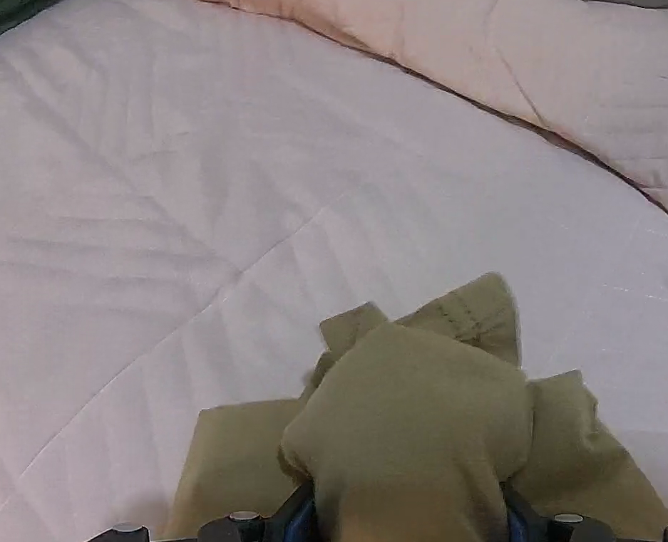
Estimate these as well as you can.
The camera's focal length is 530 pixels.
[request] Find the distance between the pale pink bed sheet at pixel column 96, row 175 and the camera. In cm, please.
[reply] 27.1 centimetres
[request] Based on this photo, what's the distance between the khaki garment at pixel column 417, row 416 and the pale pink bed sheet at pixel column 96, row 175? In cm, please.
[reply] 23.2 centimetres
[request] The khaki garment at pixel column 417, row 416 and pixel column 634, row 379: which of them is farther from the lens?
[reply] pixel column 634, row 379
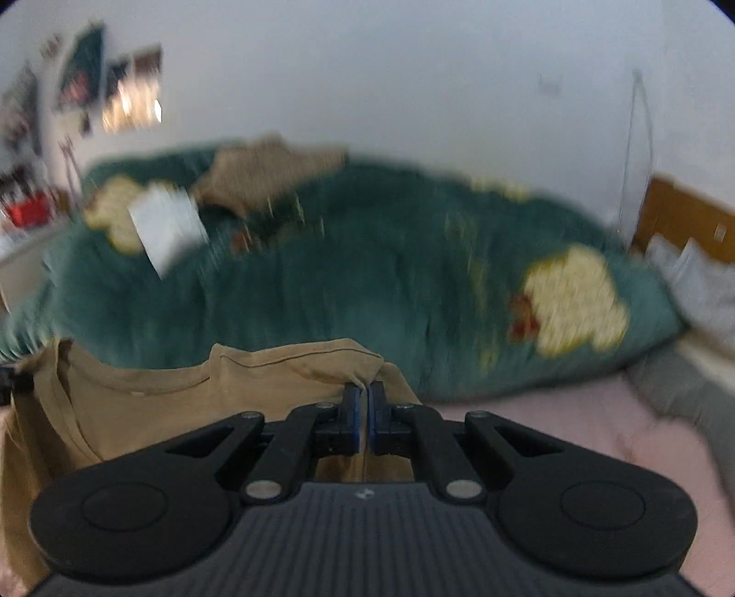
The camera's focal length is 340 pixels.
[request] Find the distance between pixel column 159, row 92 and the camera. In cm, please.
[reply] 64.6 centimetres
[request] Based on this photo, what's the distance between pixel column 528, row 50 and pixel column 159, row 92? In cm, please.
[reply] 94.6 centimetres
[request] Pixel column 349, row 236 and pixel column 299, row 368: which of them is farther from the lens?
[reply] pixel column 349, row 236
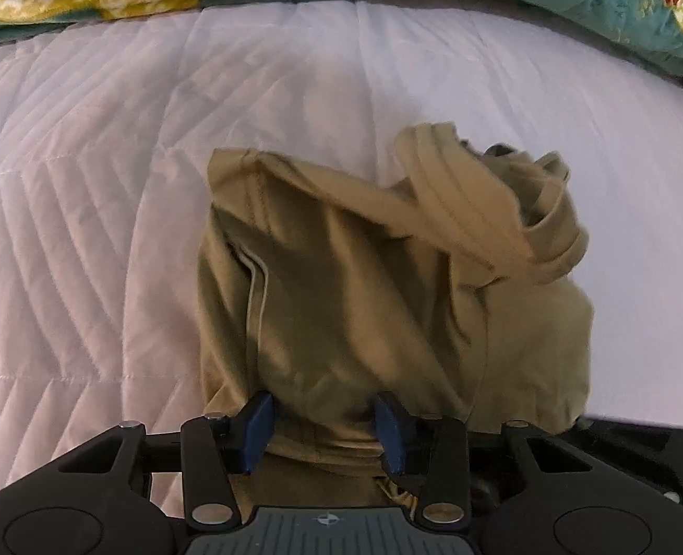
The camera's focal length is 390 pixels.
[request] Find the distance between the khaki garment at pixel column 376, row 285 and the camera. In cm, please.
[reply] 13.7 centimetres
[request] Based on this photo, what's the distance between the pale quilted bedspread at pixel column 47, row 205 and the khaki garment at pixel column 376, row 285? In cm, please.
[reply] 17.4 centimetres
[request] The pale quilted bedspread at pixel column 47, row 205 and pixel column 86, row 413: which of them is farther from the lens?
[reply] the pale quilted bedspread at pixel column 47, row 205
